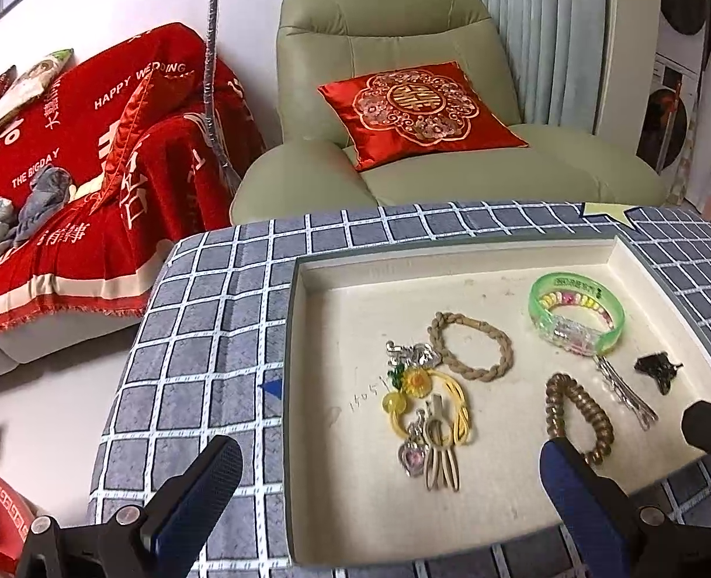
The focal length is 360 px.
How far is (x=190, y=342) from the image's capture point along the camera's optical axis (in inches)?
10.26

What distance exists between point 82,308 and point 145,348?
77.4cm

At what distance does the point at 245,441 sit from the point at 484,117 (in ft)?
2.915

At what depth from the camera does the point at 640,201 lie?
1.974 ft

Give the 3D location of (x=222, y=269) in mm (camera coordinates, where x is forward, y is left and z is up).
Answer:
(334, 129, 21)

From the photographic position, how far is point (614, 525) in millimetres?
51

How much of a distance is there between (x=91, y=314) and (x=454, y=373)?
1025mm

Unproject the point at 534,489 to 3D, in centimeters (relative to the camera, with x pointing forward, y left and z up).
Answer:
(15.0, -9.3, -10.3)

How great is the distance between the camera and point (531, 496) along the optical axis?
147 mm

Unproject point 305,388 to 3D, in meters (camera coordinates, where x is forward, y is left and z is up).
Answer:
(0.211, 0.031, -0.060)

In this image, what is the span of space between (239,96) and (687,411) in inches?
57.21

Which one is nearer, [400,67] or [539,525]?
[539,525]

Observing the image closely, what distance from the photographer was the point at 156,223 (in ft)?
2.340

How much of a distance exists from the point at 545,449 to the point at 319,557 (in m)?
0.122

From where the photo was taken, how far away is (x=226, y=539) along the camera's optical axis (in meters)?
0.150

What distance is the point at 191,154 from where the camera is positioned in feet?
2.213

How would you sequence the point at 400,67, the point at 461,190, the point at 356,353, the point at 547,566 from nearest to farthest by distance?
the point at 547,566, the point at 356,353, the point at 461,190, the point at 400,67

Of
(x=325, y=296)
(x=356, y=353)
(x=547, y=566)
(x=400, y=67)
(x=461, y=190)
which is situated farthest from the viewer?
(x=400, y=67)

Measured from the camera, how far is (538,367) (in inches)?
8.18

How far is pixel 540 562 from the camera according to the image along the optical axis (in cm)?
12.1

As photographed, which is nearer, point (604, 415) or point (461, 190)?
point (604, 415)

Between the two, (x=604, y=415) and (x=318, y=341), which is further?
(x=318, y=341)

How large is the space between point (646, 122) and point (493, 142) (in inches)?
47.52
